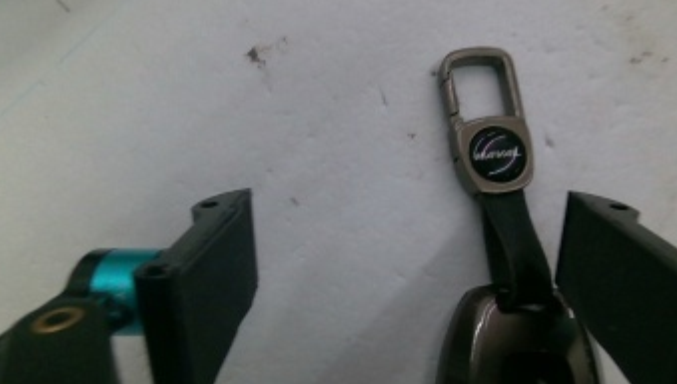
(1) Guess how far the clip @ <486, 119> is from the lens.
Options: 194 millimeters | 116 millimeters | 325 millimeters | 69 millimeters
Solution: 116 millimeters
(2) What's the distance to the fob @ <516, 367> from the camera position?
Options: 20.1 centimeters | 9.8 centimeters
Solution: 9.8 centimeters
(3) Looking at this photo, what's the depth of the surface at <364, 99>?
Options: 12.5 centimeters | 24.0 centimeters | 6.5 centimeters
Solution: 12.5 centimeters
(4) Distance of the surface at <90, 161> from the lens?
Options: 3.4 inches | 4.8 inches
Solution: 4.8 inches
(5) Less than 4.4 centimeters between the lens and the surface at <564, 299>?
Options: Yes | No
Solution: No
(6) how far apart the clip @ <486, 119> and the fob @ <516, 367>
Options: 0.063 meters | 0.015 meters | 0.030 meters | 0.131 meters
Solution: 0.063 meters
